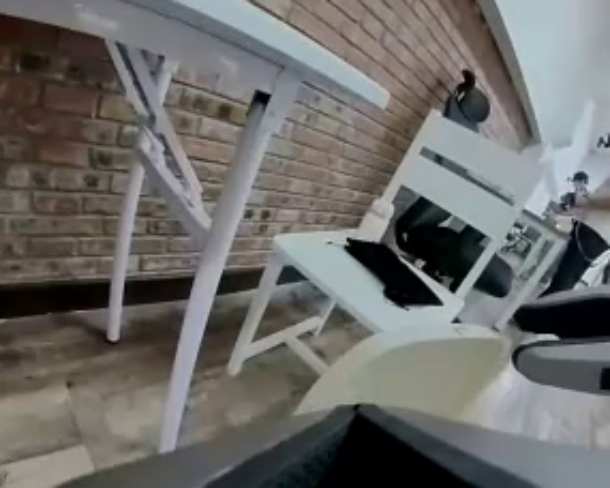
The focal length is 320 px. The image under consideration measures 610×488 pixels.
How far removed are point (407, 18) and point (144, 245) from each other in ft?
3.639

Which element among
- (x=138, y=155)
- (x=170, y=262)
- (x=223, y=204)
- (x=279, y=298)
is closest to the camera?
(x=223, y=204)

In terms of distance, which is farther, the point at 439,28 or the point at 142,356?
the point at 439,28

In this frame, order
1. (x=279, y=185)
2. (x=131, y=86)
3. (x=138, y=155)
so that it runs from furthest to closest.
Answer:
(x=279, y=185) > (x=138, y=155) > (x=131, y=86)

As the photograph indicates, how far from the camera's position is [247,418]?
744mm

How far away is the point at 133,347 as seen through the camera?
2.600 feet

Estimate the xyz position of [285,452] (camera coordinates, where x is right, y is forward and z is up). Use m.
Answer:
(-0.006, 0.079, -0.056)

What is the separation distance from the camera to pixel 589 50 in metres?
1.915

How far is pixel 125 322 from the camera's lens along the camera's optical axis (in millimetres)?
851

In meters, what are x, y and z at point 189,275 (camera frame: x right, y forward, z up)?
(-0.371, 1.019, -0.099)

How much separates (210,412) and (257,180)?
65.7 cm

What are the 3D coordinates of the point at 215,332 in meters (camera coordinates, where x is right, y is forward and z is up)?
(-0.275, 0.959, -0.269)

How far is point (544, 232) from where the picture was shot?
157.7 cm

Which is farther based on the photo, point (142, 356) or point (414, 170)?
point (414, 170)

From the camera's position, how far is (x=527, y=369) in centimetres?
17.9

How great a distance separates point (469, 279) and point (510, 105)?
177.4 centimetres

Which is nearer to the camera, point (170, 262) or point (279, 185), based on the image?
point (170, 262)

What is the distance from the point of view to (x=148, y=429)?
2.047 feet

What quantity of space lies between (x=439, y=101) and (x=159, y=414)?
1.561m

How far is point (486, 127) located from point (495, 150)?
4.432ft

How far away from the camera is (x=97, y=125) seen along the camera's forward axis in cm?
61.9

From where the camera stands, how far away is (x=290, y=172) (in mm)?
1046

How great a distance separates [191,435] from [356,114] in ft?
3.515
